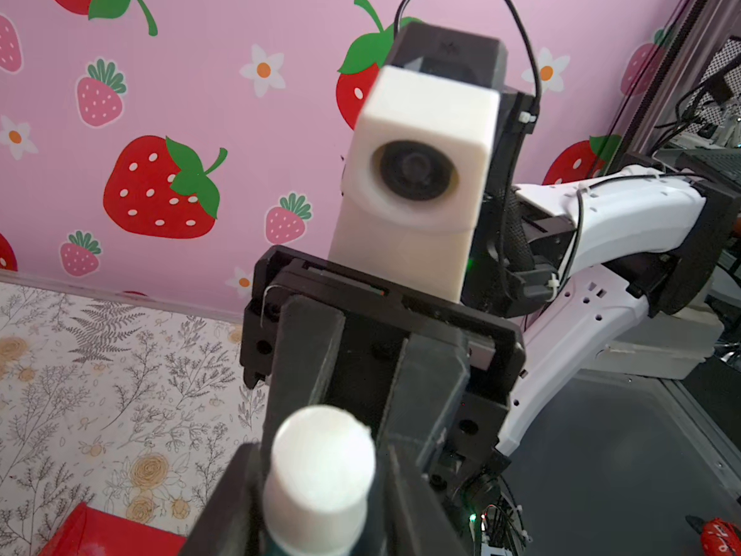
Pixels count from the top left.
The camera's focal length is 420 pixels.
Query: Does nudging the white cap at pixel (305, 512) on its left side, as the camera sees it, move it farther or closer, relative to the red envelope?
Options: closer | farther
Result: farther
Query: If two balls were rolled at equal speed straight from the camera, one to the red envelope and one to the white cap at pixel (305, 512), which object would be hit first, the red envelope or the white cap at pixel (305, 512)?
Options: the red envelope | the white cap
Result: the white cap
Query: Suppose someone at the camera is told the white cap at pixel (305, 512) is leftward of the red envelope. Were they told the truth?
Options: yes | no
Result: no
Query: With two side-by-side cameras at this spot, which would have the smaller pixel offset between views: the red envelope or the white cap at pixel (305, 512)?
Options: the white cap | the red envelope
Result: the red envelope
